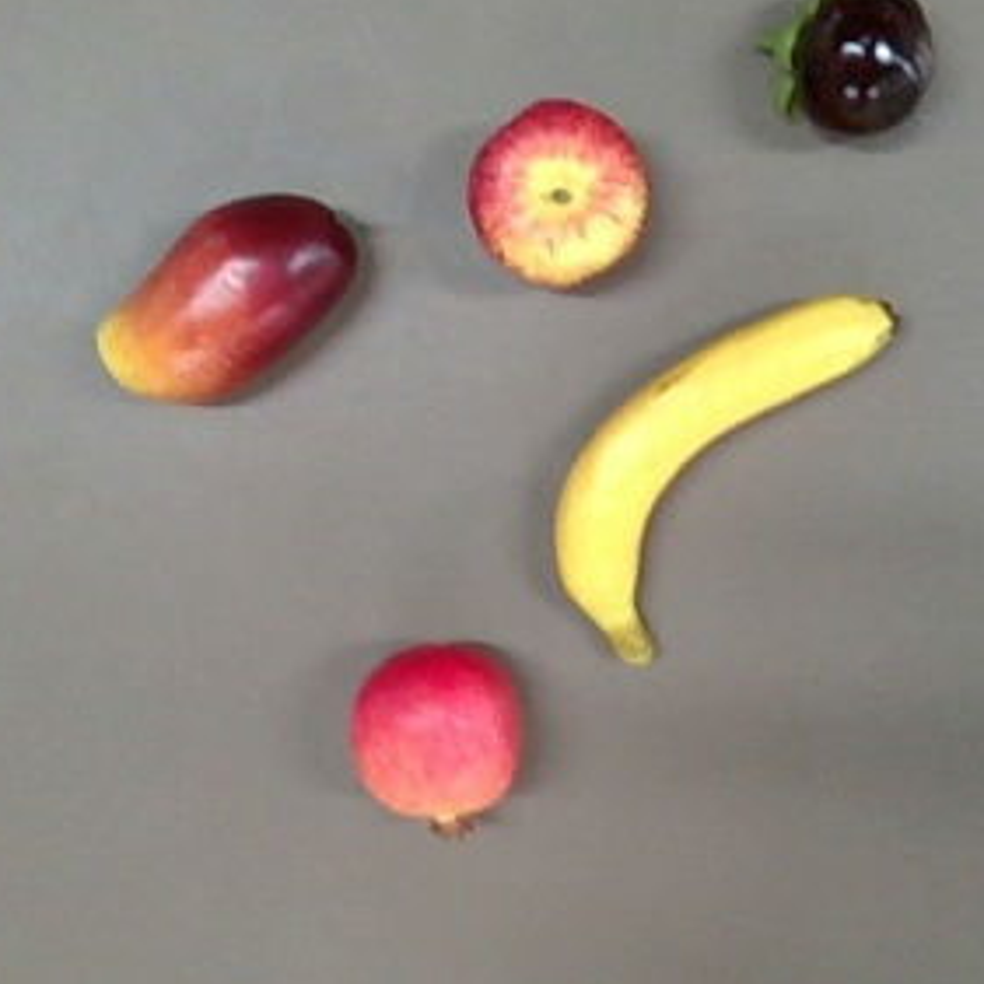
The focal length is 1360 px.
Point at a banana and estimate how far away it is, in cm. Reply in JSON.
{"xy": [772, 362], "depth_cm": 57.4}
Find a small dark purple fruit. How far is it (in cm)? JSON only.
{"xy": [856, 50], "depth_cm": 53.8}
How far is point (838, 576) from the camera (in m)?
0.624
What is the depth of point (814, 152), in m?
0.595
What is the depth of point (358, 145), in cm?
61.0
